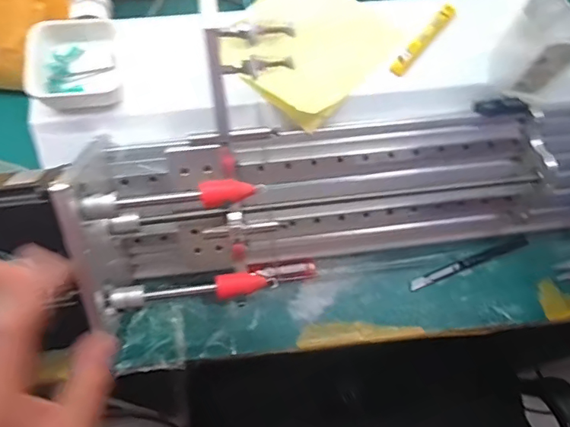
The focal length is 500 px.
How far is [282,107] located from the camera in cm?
46.0

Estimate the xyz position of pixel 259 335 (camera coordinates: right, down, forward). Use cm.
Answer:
(-2.7, 12.7, 51.7)

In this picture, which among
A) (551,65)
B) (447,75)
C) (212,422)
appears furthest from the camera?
(212,422)

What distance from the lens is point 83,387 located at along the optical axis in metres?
0.310

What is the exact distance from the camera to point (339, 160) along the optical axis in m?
0.473

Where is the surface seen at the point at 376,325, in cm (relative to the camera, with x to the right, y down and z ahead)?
(9.6, 11.8, 52.3)

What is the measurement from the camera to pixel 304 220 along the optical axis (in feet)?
1.607

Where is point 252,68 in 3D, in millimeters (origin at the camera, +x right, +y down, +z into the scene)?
(-27, -121, 417)

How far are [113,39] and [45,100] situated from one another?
0.082m

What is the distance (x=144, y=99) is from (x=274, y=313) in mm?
249

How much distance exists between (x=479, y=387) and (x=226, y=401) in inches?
13.81

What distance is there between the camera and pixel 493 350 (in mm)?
697

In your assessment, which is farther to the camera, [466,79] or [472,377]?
[472,377]

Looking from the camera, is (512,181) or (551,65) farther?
(512,181)

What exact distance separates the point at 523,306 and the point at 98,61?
49.6 cm

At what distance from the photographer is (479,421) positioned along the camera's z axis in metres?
0.681

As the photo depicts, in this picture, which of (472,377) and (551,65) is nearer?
(551,65)

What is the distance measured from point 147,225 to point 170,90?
4.97 inches

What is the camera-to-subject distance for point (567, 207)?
53.4cm

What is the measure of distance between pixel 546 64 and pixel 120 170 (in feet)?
1.256

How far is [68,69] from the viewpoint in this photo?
18.10 inches

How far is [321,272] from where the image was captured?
543 mm

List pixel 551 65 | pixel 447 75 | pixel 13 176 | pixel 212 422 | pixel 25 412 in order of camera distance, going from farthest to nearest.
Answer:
pixel 212 422 → pixel 447 75 → pixel 551 65 → pixel 13 176 → pixel 25 412
